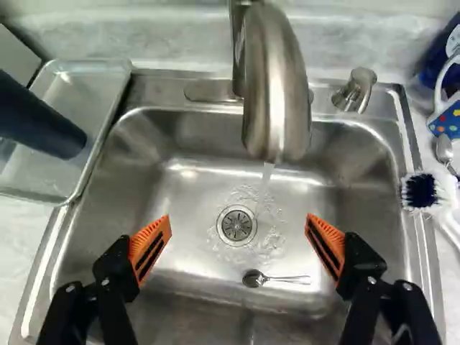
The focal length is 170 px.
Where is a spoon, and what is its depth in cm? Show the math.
Pixel: (277, 279)
Opposite edges: (242, 278), (309, 278)
Size in pixels = 309 - 242 = 67 px
Actual size ≈ 16.0 cm
Depth = focal length · actual size / size in pixels = 170 · 16.0 / 67 = 40.6 cm
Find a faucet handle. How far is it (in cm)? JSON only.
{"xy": [356, 89], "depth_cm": 28.8}
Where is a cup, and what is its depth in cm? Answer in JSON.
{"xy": [43, 122], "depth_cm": 25.8}
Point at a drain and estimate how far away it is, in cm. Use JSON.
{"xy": [236, 225], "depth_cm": 46.8}
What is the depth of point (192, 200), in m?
0.495
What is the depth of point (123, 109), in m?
0.358
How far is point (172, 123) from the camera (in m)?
0.394
